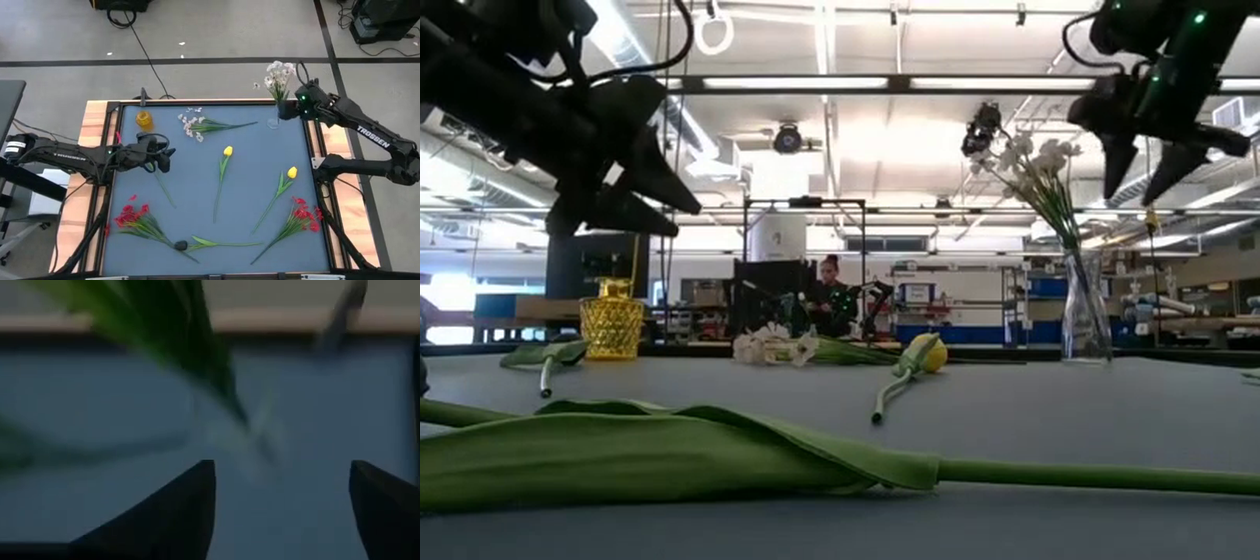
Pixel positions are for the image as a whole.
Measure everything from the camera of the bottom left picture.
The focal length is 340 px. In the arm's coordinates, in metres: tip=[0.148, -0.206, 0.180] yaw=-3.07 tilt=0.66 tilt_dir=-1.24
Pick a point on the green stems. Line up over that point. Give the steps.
Green stems: pixel (158, 299)
Spot straight below the gripper: (309, 496)
Offset right in the picture ≈ -0.045 m
Offset up in the picture ≈ 0.063 m
Picture right, in the arm's axes = (cos(yaw), sin(yaw)) = (cos(-3.07), sin(-3.07)) = (-0.997, -0.072)
Picture up, in the arm's axes = (-sin(yaw), cos(yaw)) = (0.072, -0.997)
Move = offset right × picture right + offset up × picture up = -0.045 × (-0.997, -0.072) + 0.063 × (0.072, -0.997) = (0.049, -0.060) m
New position = tip + move = (0.148, -0.206) + (0.049, -0.060) = (0.197, -0.266) m
Length of the move = √(0.049² + (-0.060)²) = 0.077 m
Lined up before moving (within 0.02 m)? 0.077 ≥ 0.02, so no
